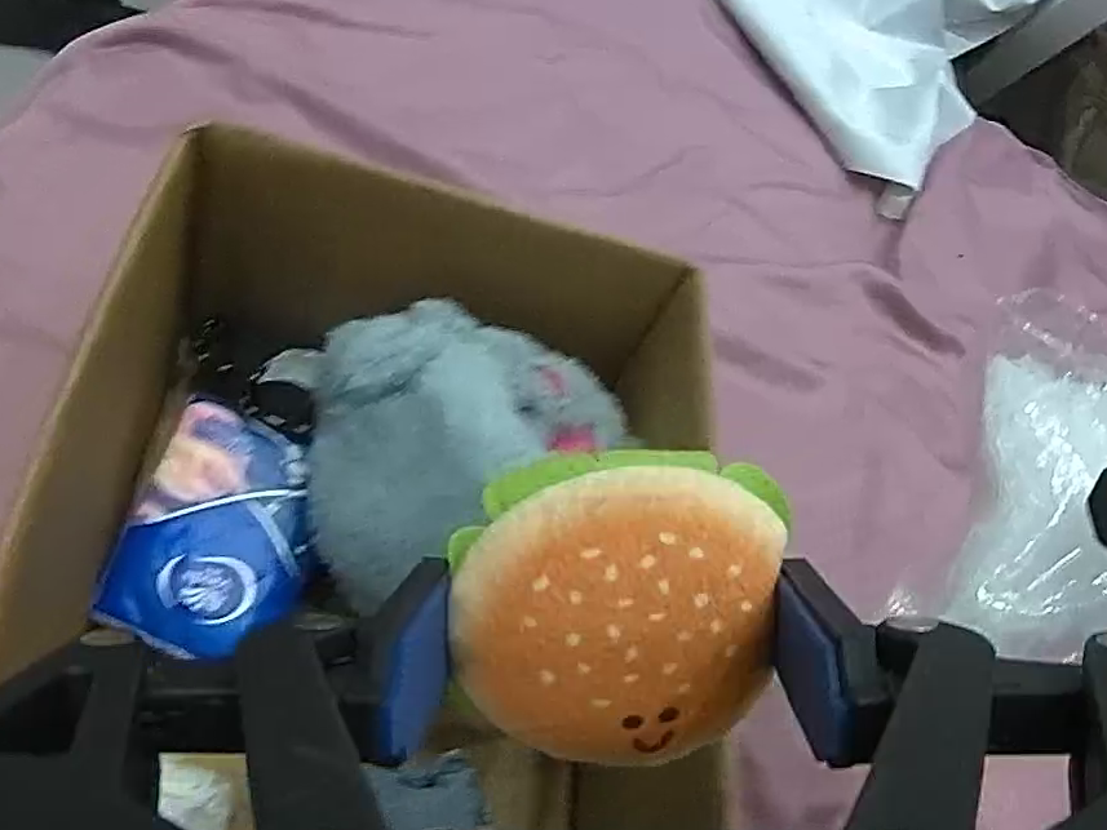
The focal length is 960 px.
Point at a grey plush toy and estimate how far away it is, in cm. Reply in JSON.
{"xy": [448, 433], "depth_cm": 22.8}
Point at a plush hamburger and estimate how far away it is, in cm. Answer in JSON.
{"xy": [623, 607], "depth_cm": 12.7}
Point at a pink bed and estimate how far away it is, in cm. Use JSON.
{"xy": [435, 45], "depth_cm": 45.2}
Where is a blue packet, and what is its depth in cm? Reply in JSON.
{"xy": [209, 575], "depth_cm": 23.3}
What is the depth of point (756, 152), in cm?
50.1
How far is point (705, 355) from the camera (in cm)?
25.7
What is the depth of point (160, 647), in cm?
22.2
